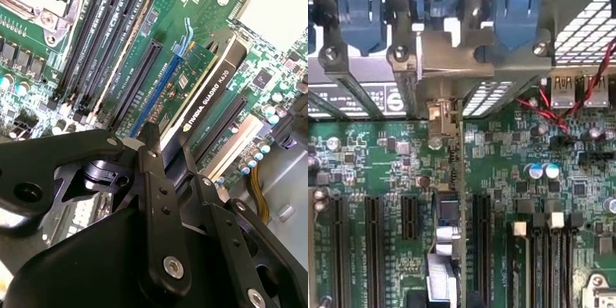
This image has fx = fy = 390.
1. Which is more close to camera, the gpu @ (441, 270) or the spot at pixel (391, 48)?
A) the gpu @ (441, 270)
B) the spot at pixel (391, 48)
B) the spot at pixel (391, 48)
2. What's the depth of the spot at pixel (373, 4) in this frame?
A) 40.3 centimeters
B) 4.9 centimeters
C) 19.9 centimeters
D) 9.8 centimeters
D) 9.8 centimeters
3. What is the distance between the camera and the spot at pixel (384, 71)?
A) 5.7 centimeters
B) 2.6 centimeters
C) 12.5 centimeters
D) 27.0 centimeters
C) 12.5 centimeters
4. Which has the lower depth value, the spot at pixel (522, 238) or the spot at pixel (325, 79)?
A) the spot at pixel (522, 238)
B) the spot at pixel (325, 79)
B) the spot at pixel (325, 79)
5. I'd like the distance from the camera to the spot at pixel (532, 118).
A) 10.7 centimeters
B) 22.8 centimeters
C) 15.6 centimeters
B) 22.8 centimeters
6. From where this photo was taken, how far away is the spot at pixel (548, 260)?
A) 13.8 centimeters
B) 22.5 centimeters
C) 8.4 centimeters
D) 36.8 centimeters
B) 22.5 centimeters
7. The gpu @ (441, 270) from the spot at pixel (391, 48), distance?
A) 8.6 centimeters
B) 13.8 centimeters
A) 8.6 centimeters
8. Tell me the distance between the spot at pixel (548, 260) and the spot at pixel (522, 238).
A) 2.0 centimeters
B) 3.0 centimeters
A) 2.0 centimeters
